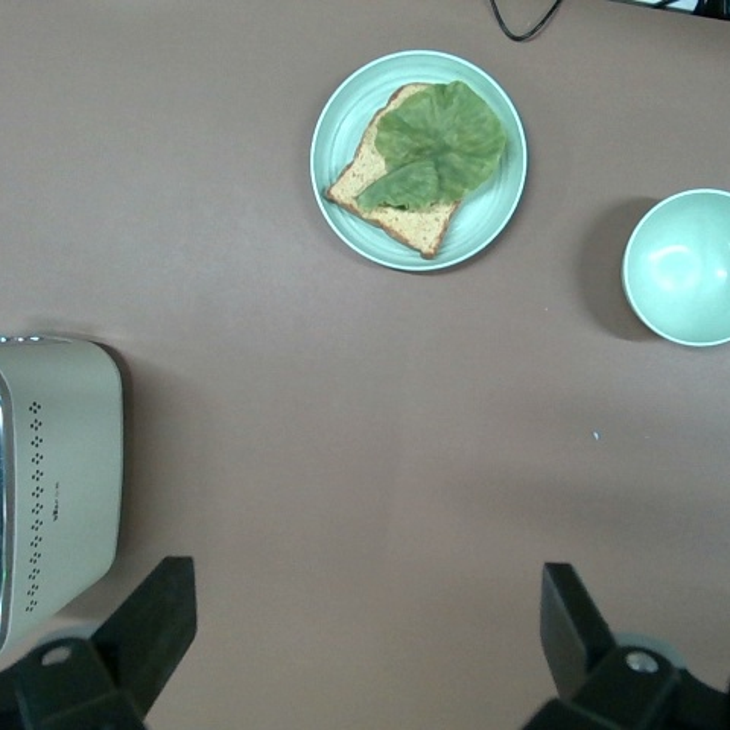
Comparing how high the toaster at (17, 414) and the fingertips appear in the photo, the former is higher.
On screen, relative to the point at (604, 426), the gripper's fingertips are lower.
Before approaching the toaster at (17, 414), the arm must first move 276 millimeters to the left and 7 millimeters up.
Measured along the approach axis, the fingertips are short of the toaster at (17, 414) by 267 millimeters.
